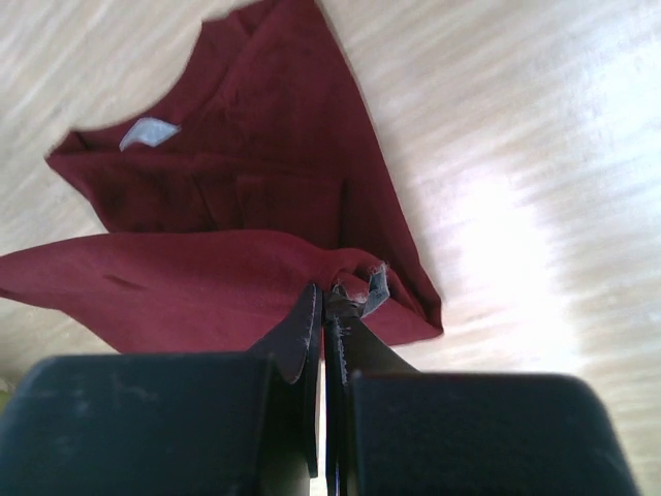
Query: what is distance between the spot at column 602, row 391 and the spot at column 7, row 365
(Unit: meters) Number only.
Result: 0.666
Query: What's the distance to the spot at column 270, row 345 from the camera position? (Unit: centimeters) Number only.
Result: 9.0
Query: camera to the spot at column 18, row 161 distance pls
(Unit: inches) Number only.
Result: 14.1
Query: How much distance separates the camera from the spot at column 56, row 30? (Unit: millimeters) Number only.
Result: 287
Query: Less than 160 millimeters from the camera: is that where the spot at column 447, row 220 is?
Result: no
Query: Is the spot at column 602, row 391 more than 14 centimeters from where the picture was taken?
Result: yes
